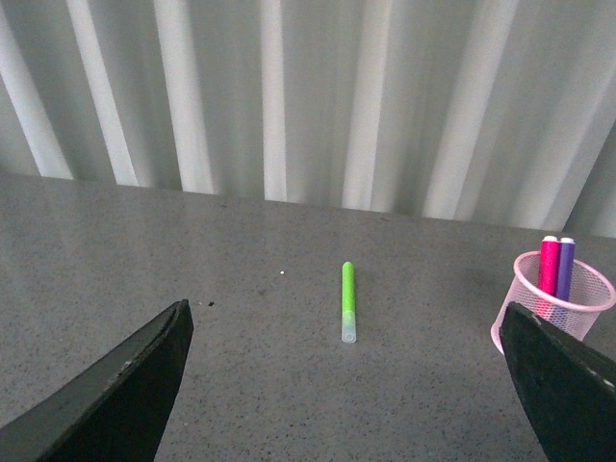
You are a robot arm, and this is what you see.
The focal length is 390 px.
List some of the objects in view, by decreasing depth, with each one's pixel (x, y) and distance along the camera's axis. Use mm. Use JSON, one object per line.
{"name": "green marker", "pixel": [348, 328], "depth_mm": 429}
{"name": "pink mesh cup", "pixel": [591, 294], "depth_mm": 391}
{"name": "pink marker", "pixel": [548, 270], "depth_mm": 382}
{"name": "purple marker", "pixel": [567, 246], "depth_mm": 373}

